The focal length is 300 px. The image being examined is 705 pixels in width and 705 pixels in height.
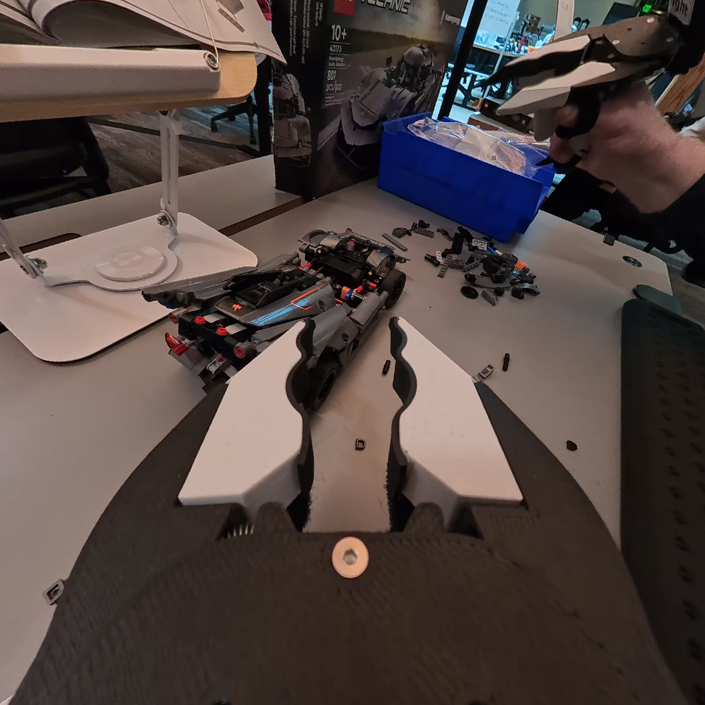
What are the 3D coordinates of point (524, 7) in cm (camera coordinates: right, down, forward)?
(226.3, -452.8, 388.2)

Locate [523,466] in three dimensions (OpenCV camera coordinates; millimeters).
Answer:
(39, 26, 68)

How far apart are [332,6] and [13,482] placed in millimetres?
539

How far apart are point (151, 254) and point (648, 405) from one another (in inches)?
21.47

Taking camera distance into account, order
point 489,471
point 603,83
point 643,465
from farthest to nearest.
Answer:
point 603,83, point 643,465, point 489,471

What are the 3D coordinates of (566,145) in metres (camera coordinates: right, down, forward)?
(0.255, -0.246, 0.352)

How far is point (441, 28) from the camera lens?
509 mm

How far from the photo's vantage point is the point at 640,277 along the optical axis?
0.522 m

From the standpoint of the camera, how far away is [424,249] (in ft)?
1.501

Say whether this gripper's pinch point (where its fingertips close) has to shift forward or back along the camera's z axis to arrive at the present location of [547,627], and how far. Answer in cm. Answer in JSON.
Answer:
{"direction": "back", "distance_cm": 11.0}

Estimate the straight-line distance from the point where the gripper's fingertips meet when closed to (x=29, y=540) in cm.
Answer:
22.4

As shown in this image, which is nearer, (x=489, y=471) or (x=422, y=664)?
(x=422, y=664)

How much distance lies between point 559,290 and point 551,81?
0.260m

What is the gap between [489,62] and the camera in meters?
4.415

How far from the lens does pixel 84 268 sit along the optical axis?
0.993 feet

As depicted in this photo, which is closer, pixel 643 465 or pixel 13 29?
pixel 13 29

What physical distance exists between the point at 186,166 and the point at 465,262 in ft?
7.838

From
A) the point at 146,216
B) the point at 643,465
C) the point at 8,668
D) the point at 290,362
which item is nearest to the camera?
the point at 290,362

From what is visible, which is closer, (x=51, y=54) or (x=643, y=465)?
(x=51, y=54)

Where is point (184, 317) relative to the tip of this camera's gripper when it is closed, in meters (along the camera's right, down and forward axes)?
(-0.099, -0.005, 0.023)

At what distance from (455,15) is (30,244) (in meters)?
0.739

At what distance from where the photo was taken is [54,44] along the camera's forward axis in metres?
0.177

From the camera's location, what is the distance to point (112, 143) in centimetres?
213.6

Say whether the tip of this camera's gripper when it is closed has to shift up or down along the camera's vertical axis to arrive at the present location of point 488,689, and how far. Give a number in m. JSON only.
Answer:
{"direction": "down", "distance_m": 0.058}

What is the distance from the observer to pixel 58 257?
310 millimetres

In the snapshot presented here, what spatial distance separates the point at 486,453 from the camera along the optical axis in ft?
0.233

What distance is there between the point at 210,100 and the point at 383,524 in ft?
1.212
